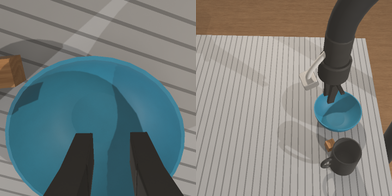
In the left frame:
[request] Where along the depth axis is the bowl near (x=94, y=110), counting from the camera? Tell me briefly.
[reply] Roughly 9.1 inches from the viewpoint.
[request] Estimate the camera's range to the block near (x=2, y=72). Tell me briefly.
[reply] About 7.9 inches.
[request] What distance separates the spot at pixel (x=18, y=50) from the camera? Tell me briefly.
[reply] Maybe 8.6 inches.
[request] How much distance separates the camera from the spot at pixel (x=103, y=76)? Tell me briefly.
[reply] Roughly 8.2 inches.
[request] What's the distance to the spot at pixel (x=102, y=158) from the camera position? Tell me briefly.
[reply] Around 9.6 inches.
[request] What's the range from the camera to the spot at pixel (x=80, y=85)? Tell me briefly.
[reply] Depth: 8.6 inches.
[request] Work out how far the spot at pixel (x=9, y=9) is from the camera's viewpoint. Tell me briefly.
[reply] Roughly 8.2 inches.
